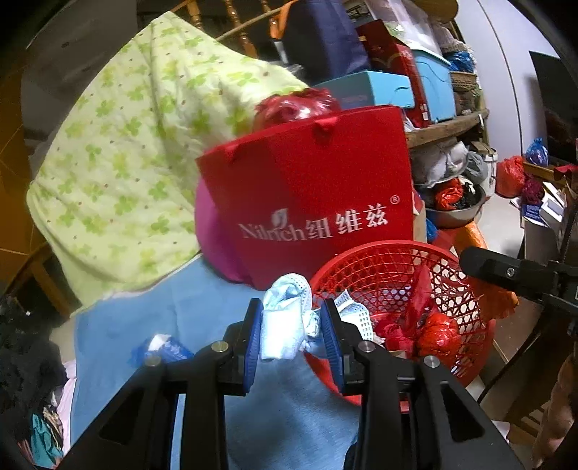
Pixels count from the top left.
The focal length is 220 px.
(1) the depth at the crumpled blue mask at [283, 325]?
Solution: 10.5 cm.
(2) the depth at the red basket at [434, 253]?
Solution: 26.9 cm.
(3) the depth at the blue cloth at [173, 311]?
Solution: 54.6 cm.
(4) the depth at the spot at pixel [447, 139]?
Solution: 81.0 cm.
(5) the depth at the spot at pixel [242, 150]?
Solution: 27.0 cm.
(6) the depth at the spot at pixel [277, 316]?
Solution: 10.7 cm.
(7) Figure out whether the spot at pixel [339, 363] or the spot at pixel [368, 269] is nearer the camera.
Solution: The spot at pixel [339, 363].
